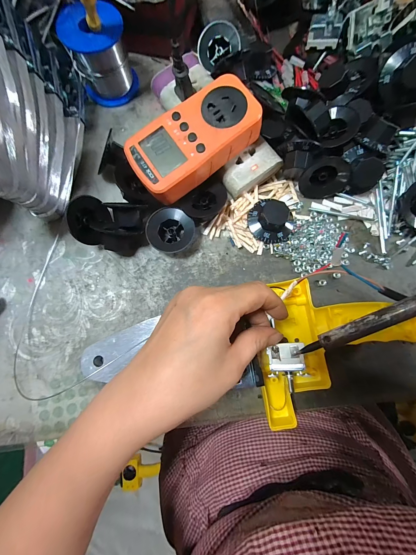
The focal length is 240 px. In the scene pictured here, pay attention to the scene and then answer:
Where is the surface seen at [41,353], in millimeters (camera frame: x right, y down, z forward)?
(-167, 76, 238)

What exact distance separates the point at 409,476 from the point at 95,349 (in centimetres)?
43.3

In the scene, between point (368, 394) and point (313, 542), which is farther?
point (368, 394)

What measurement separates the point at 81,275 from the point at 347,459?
0.385 meters

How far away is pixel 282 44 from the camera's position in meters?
0.311

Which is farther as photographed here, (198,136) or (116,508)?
(116,508)

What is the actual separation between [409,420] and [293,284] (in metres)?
1.015

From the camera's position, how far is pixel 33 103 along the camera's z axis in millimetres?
215

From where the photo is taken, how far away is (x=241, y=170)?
24.7 cm

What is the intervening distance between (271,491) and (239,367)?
23.6cm

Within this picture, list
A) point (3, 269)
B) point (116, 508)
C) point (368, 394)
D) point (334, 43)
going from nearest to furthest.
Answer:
point (368, 394) → point (3, 269) → point (334, 43) → point (116, 508)

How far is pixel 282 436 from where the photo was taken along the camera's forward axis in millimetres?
313

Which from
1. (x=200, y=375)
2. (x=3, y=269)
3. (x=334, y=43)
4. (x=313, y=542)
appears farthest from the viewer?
(x=334, y=43)

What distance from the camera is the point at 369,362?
9.30 inches

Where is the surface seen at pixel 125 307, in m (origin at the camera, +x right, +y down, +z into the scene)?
(-0.086, 0.031, 0.247)

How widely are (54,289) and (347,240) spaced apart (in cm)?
31.9

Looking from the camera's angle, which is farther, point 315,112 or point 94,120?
point 94,120

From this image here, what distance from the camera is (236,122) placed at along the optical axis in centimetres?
21.7

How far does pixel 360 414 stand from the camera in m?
0.347

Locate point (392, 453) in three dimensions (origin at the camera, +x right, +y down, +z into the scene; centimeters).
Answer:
(25.5, 24.3, 32.8)

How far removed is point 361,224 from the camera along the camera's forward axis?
26.4 centimetres

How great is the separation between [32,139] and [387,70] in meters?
0.349

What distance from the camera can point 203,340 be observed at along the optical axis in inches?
5.39
